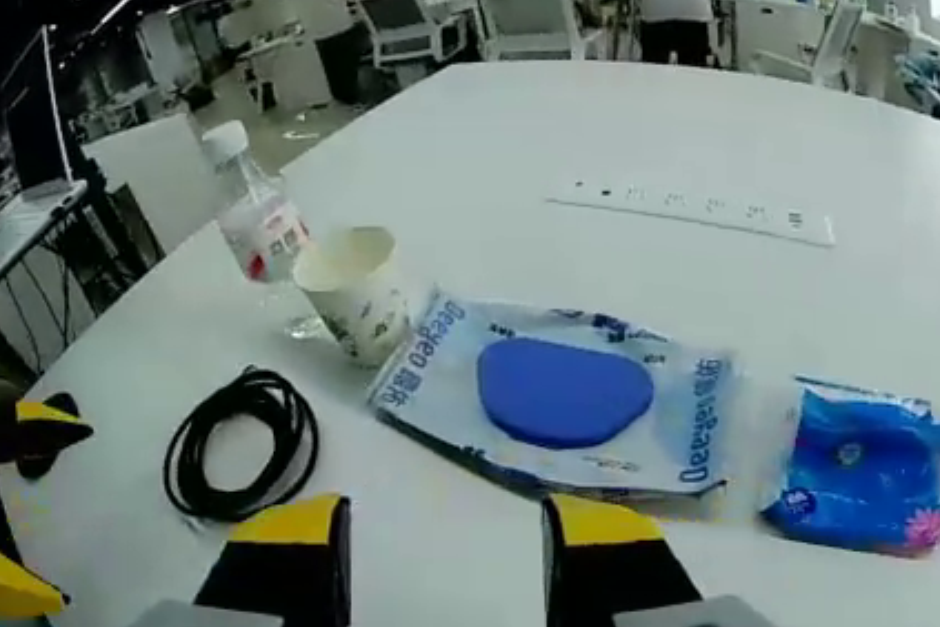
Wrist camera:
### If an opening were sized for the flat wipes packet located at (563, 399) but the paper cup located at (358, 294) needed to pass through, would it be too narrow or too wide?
too wide

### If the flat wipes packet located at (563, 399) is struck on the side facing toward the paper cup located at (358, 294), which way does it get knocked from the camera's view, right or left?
right

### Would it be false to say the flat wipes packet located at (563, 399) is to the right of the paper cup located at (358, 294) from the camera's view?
no

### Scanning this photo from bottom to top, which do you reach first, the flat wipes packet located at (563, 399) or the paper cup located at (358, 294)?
the flat wipes packet

